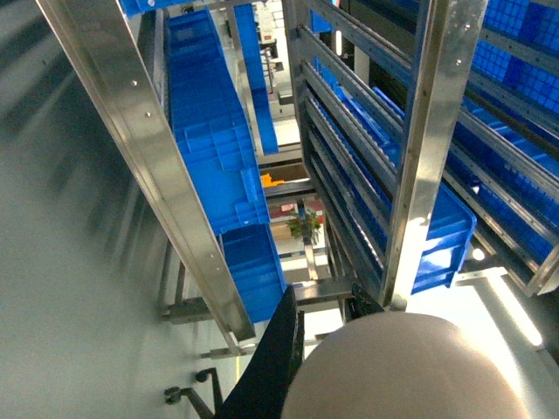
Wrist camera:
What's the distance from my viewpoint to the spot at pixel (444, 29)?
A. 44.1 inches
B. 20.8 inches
B
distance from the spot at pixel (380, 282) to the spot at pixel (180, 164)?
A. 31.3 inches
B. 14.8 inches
A
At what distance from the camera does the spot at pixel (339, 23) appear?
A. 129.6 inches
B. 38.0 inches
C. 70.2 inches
B
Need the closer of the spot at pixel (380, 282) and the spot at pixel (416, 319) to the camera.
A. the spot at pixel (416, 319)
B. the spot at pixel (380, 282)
A
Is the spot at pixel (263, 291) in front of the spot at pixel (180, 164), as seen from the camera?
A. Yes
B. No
B
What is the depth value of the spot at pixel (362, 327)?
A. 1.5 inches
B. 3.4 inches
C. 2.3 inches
B
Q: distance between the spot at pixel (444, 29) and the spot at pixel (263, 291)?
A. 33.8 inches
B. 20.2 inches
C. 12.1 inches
A
